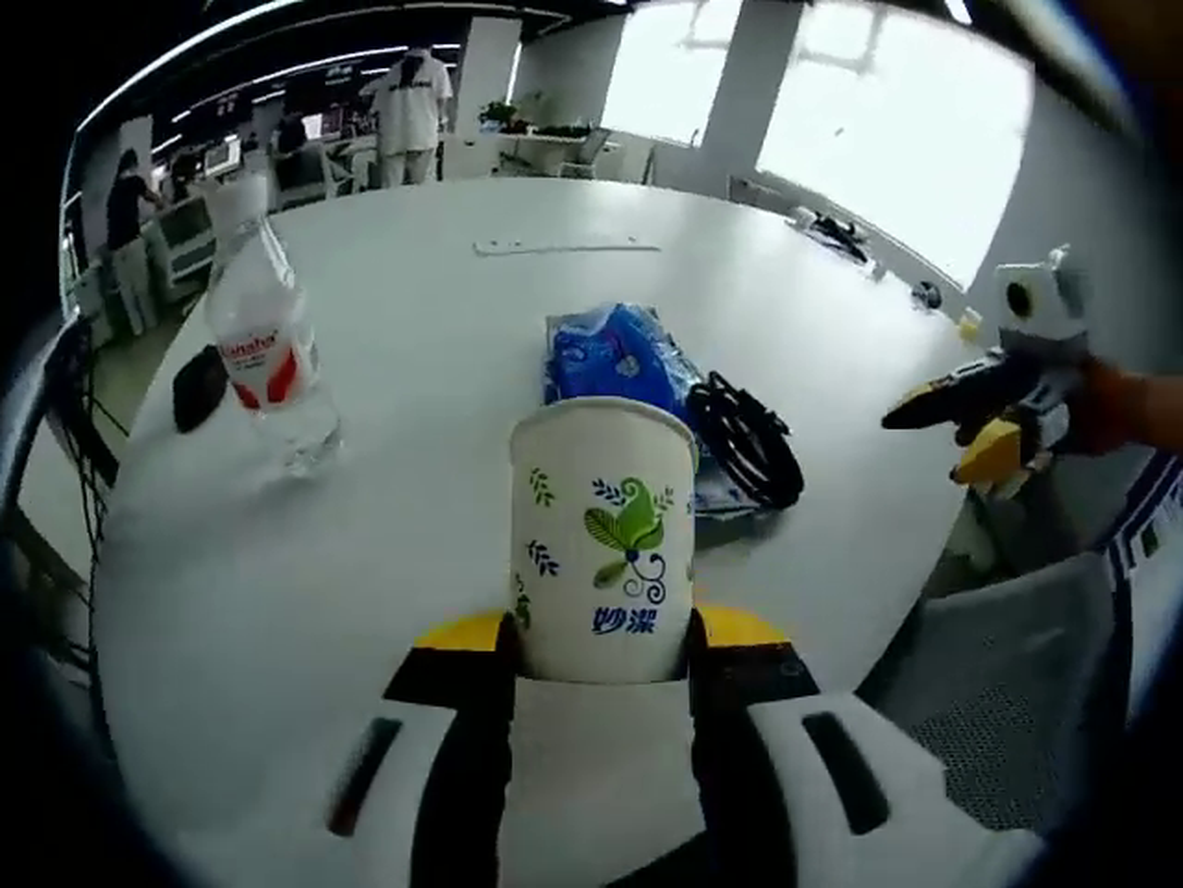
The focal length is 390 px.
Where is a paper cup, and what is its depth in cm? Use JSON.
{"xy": [601, 537], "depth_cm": 9.7}
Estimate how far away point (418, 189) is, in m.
0.720
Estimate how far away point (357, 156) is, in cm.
192.3
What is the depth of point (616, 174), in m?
3.152
